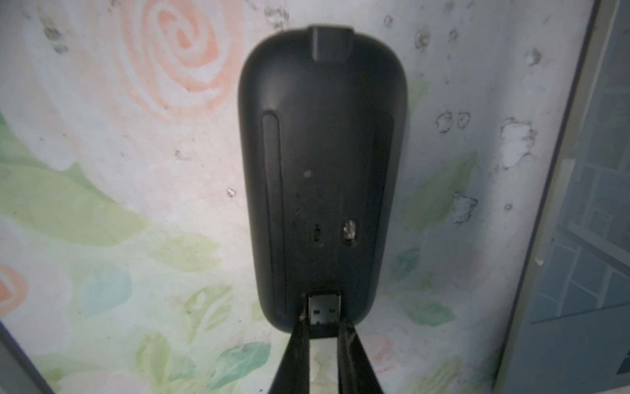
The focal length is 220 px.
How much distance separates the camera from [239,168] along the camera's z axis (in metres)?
0.095

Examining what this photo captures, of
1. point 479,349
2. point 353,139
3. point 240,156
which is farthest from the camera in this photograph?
point 479,349

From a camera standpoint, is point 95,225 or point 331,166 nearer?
point 331,166

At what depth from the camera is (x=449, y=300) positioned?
0.447ft

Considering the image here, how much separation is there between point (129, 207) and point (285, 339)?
10.4cm

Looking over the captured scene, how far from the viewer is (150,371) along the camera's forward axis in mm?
129

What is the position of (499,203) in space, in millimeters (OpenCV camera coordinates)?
(96, 0, 116)

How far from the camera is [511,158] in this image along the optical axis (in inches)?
4.27

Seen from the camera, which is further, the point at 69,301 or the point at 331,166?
the point at 69,301

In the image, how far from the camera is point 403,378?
15.7cm

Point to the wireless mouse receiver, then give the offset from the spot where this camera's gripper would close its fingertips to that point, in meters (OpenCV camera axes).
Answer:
(323, 308), offset (0.002, -0.011, -0.007)

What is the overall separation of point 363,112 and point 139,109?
84mm

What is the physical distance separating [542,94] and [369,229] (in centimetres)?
10.1

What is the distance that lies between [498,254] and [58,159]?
215mm

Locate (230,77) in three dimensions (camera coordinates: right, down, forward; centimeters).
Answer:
(-3.3, -4.4, 8.4)

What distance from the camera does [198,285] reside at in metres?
0.113

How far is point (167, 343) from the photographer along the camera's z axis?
0.405 ft

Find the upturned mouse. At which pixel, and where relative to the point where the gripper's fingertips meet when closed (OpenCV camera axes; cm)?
[320,153], offset (0.0, -6.5, -2.4)

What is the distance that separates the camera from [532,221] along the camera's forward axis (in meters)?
0.122
